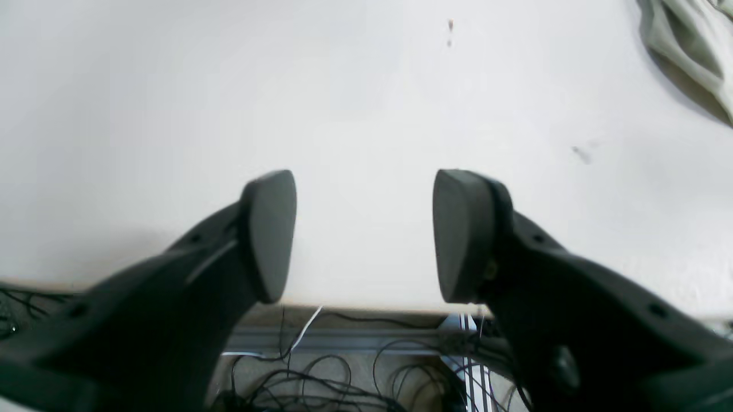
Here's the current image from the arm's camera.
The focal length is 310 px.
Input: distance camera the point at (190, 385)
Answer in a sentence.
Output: The camera is separated from the point at (190, 385) by 0.067 m.
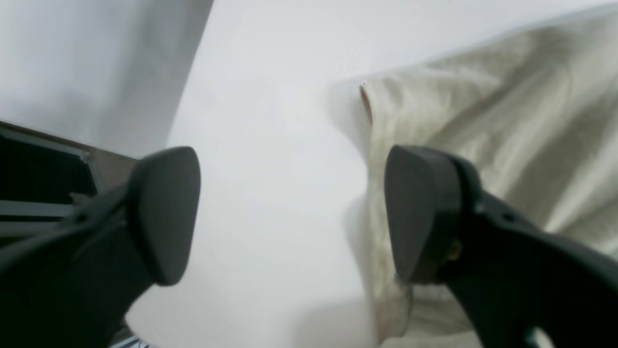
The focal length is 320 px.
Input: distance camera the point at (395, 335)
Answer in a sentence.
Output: The camera is separated from the point at (395, 335) by 0.234 m.
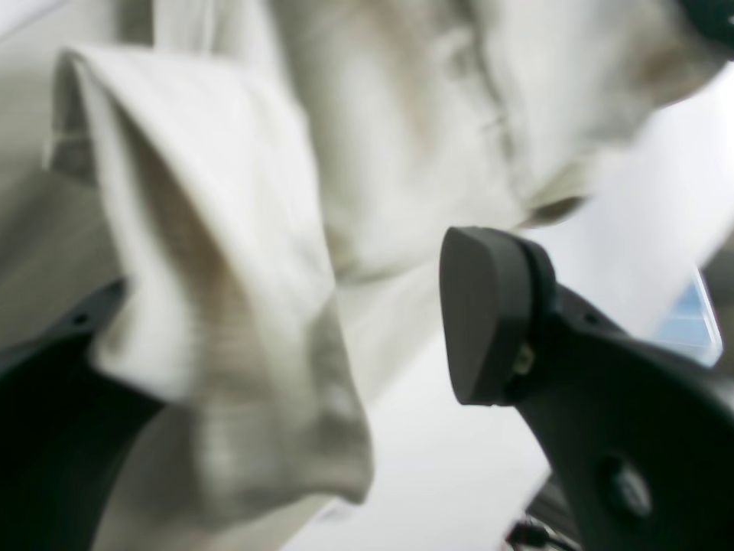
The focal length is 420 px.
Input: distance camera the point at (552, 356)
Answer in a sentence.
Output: The camera is separated from the point at (552, 356) by 0.078 m.
